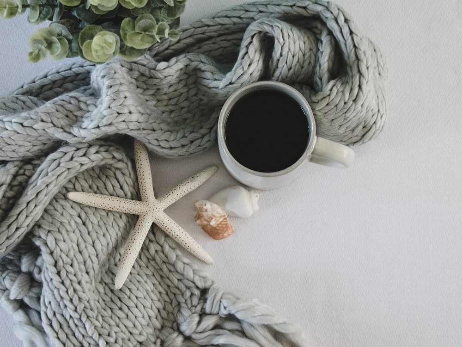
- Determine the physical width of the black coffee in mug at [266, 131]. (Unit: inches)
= 2.9
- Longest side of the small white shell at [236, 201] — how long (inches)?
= 1.8
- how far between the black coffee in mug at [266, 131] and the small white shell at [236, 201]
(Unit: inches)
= 3.3
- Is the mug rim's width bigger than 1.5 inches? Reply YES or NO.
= YES
